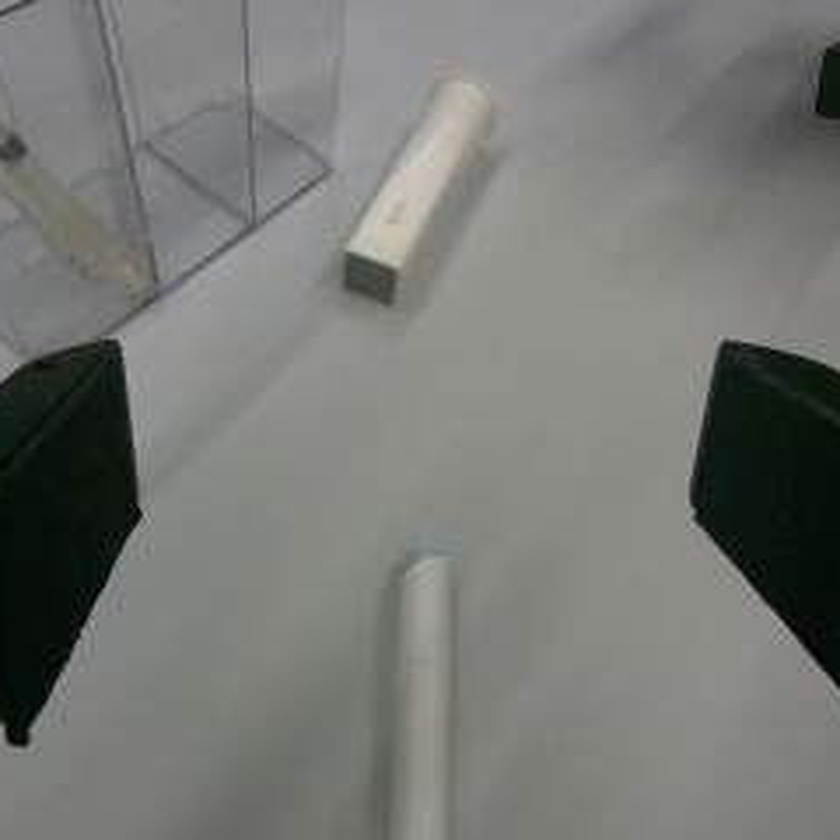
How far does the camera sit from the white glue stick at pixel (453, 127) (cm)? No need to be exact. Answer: It's about 25 centimetres away.
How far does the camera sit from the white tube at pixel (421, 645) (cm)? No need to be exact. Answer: It's roughly 18 centimetres from the lens.
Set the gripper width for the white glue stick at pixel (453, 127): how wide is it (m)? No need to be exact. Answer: Approximately 0.02 metres.
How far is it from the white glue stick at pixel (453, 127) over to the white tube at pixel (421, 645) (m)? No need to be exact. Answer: Approximately 0.17 metres.
